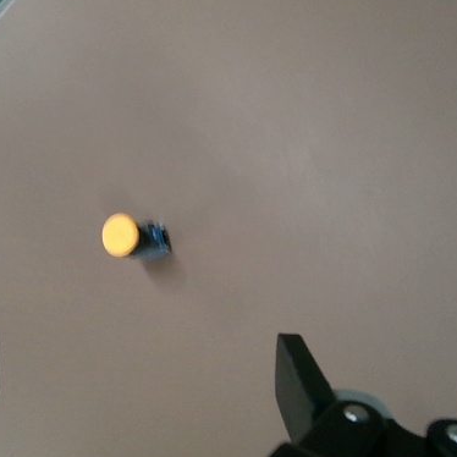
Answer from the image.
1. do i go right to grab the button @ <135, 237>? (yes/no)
No.
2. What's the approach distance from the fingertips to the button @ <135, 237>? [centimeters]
Approx. 28.1 cm.
